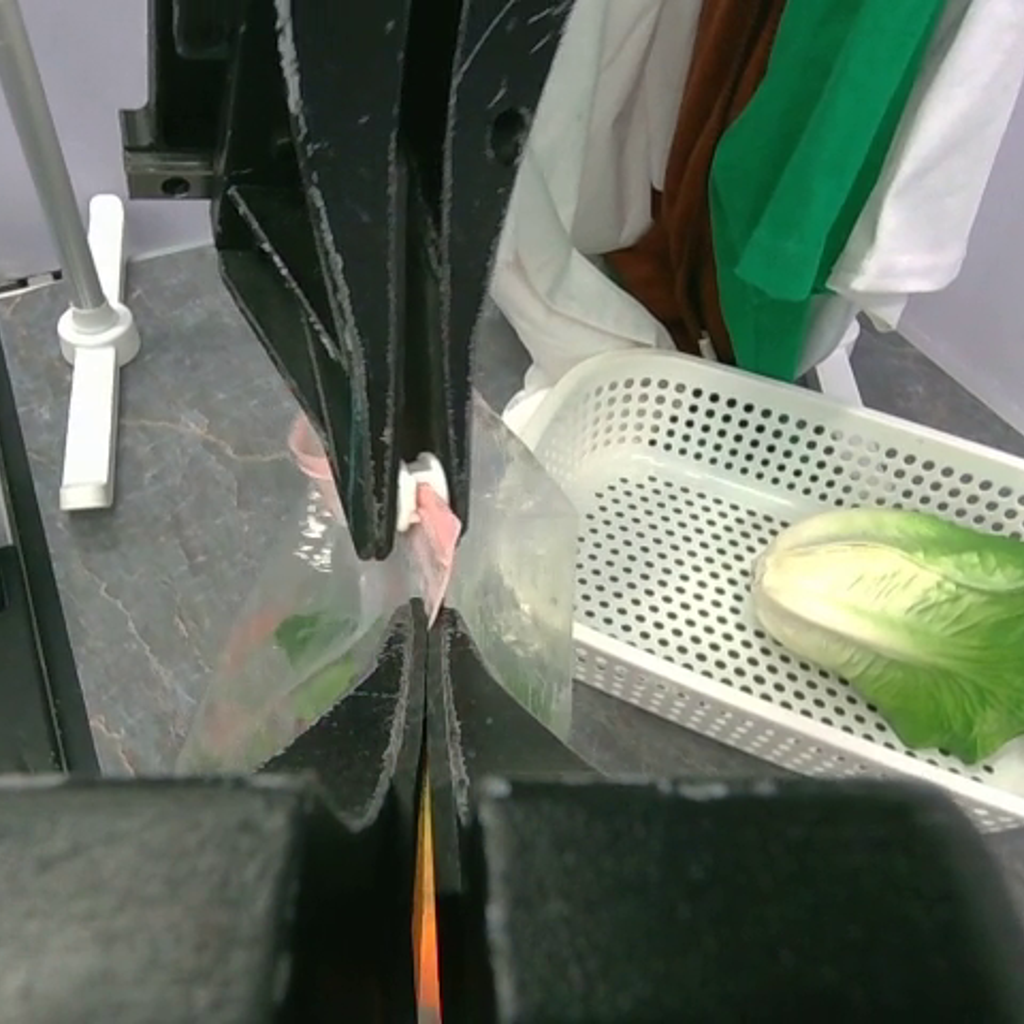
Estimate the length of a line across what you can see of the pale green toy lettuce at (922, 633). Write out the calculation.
Real span ≈ 12.3 cm
Opposite edges: (898, 734), (950, 523)
Span in the image = √((950 − 898)² + (734 − 523)²) = 217 px
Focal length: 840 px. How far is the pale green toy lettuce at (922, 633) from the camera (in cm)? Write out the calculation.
Depth = focal length × real span ÷ span in the image = 840 × 12.3 ÷ 217 = 47.6 cm
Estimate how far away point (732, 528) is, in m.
0.572
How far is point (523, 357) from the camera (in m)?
0.679
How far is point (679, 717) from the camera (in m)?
0.465
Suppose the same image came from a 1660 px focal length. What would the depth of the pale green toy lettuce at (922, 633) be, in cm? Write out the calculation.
Depth = focal length × real span ÷ span in the image = 1660 × 12.3 ÷ 217 = 94.1 cm
